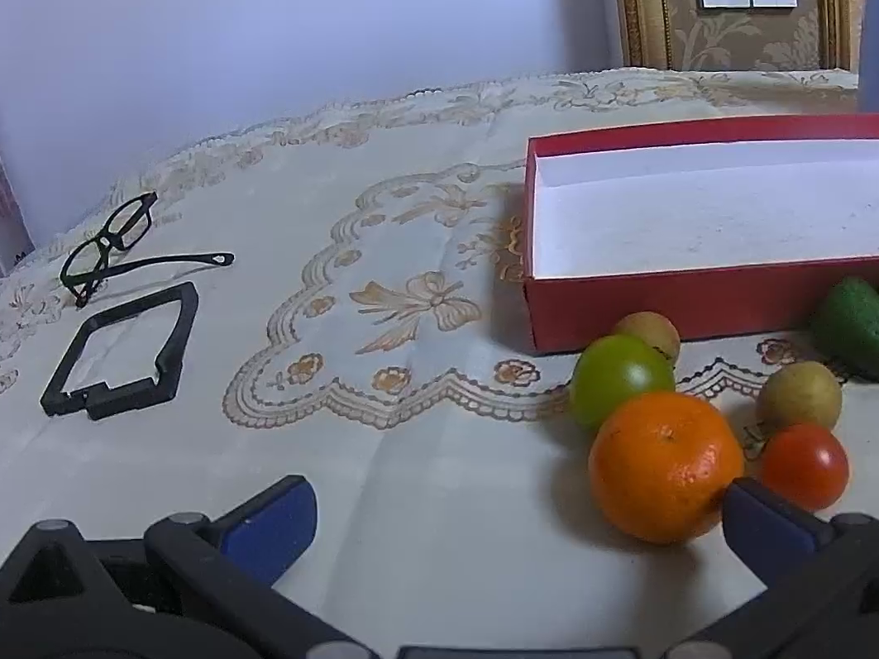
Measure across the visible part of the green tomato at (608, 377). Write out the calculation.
Physical span ≈ 3.2 cm
Endpoints: (570, 398), (658, 352)
Apparent span = √((658 - 570)² + (398 - 352)²) = 99 px
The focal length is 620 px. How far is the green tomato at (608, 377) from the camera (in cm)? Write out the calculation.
Distance = focal length × physical span / apparent span = 620 × 3.2 / 99 = 20.0 cm
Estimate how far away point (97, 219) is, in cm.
55.3
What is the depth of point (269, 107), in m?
0.943
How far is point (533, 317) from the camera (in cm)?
24.0
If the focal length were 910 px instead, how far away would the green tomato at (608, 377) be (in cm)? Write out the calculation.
Distance = focal length × physical span / apparent span = 910 × 3.2 / 99 = 29.4 cm
